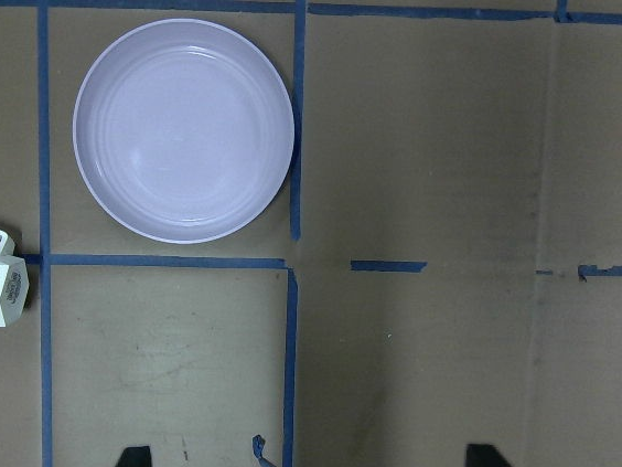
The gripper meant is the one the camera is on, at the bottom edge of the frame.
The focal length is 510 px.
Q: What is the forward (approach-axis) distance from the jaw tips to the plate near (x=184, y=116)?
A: 13 in.
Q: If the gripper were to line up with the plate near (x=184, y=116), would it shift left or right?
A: Left.
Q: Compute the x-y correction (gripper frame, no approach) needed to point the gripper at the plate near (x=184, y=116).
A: Left 4 in / up 6 in.
